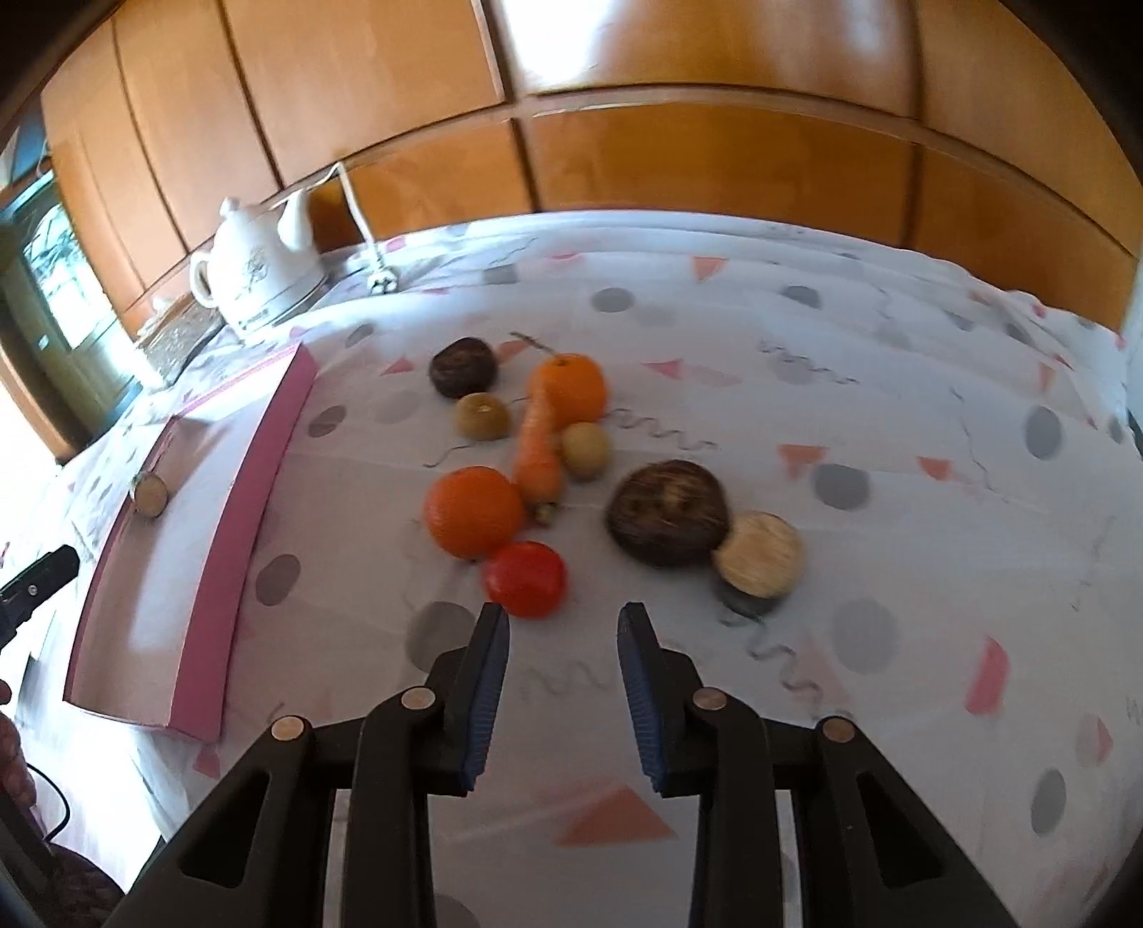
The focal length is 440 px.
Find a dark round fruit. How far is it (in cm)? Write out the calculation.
Pixel: (466, 368)
Edge pixels: (434, 384), (494, 354)
Size in pixels = √((494 − 434)² + (384 − 354)²) = 67 px
True size ≈ 3.9 cm
Depth = focal length × true size ÷ size in pixels = 440 × 3.9 ÷ 67 = 25.6 cm
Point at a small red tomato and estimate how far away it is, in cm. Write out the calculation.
Pixel: (526, 578)
Edge pixels: (483, 579), (566, 579)
Size in pixels = 566 − 483 = 83 px
True size ≈ 2.9 cm
Depth = focal length × true size ÷ size in pixels = 440 × 2.9 ÷ 83 = 15.4 cm
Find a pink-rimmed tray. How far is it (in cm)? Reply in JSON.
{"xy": [204, 462], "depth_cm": 27.1}
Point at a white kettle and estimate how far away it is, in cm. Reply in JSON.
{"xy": [259, 268], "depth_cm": 36.5}
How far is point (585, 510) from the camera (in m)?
0.188
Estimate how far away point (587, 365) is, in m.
0.207
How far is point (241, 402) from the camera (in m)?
0.310
